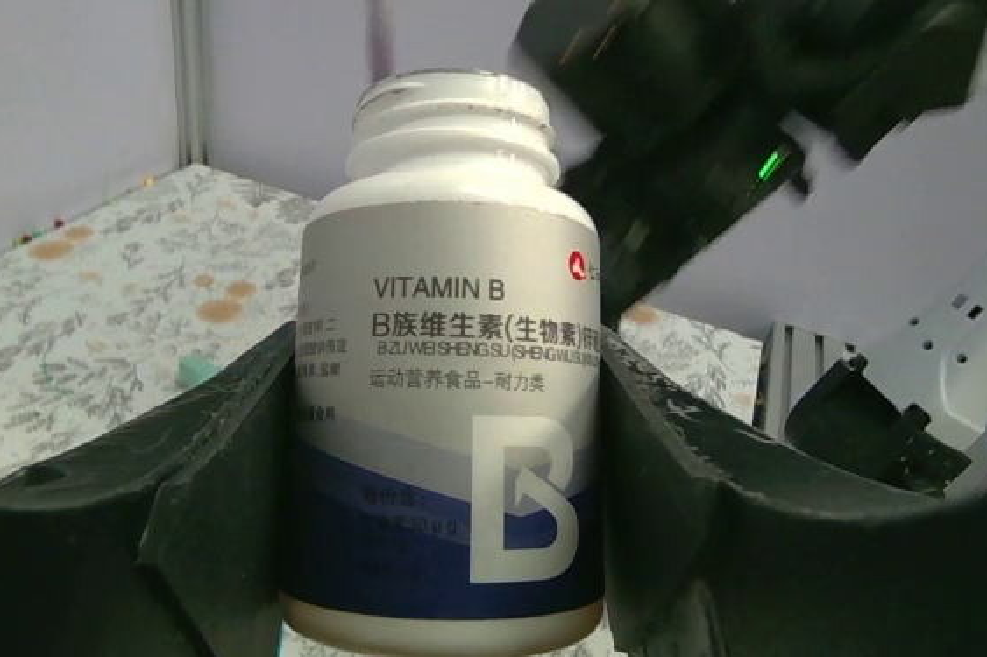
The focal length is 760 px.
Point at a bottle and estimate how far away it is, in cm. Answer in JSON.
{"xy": [444, 493], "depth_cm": 9.8}
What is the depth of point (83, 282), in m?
0.708
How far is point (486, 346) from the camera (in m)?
0.103
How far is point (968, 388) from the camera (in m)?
0.413
